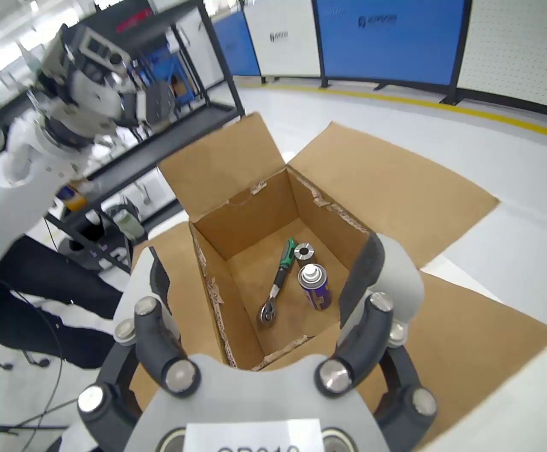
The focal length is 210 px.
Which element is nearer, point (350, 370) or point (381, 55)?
point (350, 370)

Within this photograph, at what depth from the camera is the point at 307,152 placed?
0.402m

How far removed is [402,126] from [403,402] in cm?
208.7

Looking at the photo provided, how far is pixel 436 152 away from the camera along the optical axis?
1.330m

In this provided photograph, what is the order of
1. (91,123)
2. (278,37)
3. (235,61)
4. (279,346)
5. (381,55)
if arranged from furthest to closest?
1. (235,61)
2. (278,37)
3. (381,55)
4. (279,346)
5. (91,123)

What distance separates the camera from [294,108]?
2400 mm

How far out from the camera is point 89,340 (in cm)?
74.5

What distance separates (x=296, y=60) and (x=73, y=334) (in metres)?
3.417

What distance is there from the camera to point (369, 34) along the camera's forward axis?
1.811 meters

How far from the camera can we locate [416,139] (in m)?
1.466

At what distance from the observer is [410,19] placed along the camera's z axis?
4.876ft

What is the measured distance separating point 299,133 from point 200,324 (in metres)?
2.059

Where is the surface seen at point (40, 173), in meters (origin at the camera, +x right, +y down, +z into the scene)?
(-0.322, -0.076, 0.279)

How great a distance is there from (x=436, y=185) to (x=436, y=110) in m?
2.047

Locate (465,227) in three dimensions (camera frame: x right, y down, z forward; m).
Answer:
(0.218, 0.001, 0.210)

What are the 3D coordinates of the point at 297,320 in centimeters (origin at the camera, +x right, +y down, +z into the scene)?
(5.8, 17.1, 37.2)

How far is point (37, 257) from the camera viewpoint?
24.07 inches

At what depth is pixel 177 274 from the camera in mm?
319

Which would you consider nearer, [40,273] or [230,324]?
[230,324]

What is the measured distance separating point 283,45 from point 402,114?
6.418 feet

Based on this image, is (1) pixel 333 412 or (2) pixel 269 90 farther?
(2) pixel 269 90

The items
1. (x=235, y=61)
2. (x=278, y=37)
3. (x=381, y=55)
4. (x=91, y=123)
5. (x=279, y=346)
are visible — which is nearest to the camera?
(x=91, y=123)

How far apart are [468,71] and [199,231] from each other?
233.3cm
